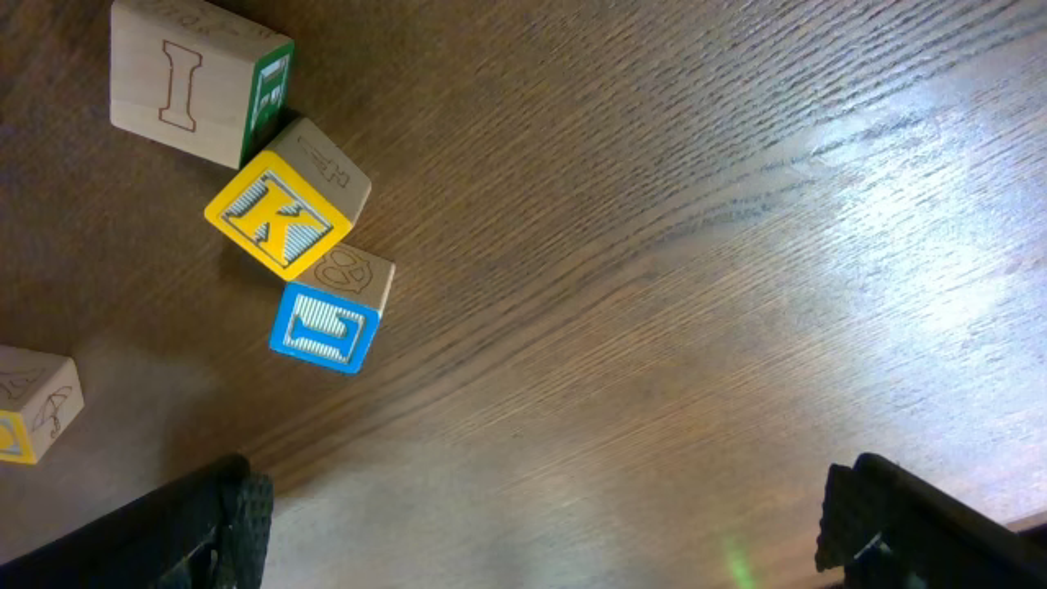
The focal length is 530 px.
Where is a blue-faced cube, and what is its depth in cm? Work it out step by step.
Location: (332, 305)
Edges: (313, 361), (352, 247)
Apparent size = √((352 − 313)² + (361 − 247)²) = 120 px
Physical size ≈ 4.1 cm
Depth = focal length × physical size / apparent size = 530 × 4.1 / 120 = 18.1 cm
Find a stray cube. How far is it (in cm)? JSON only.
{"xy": [202, 62], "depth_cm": 12.2}
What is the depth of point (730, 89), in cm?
16.2
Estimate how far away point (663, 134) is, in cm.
16.9
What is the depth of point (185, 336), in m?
0.207
